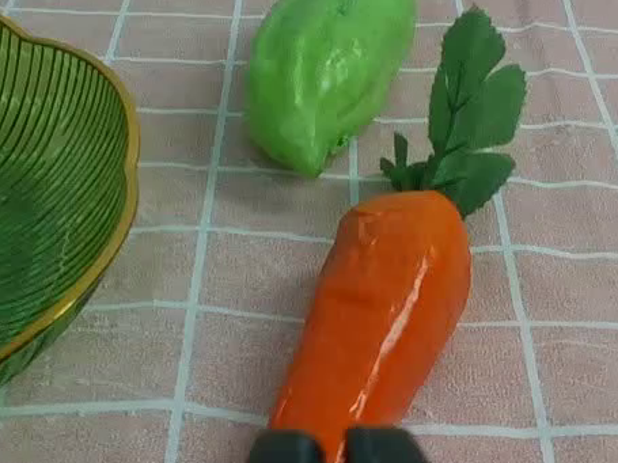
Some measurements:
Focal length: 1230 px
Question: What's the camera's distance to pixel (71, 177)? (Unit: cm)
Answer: Somewhere near 36.8 cm.

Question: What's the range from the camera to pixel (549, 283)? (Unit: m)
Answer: Depth: 0.369 m.

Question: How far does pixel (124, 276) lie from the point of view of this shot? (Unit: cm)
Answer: Roughly 35.5 cm from the viewpoint.

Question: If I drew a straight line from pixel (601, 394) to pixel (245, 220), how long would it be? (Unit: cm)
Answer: It's about 12.0 cm.

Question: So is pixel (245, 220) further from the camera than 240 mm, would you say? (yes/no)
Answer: Yes

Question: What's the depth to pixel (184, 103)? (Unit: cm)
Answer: Roughly 44.0 cm.

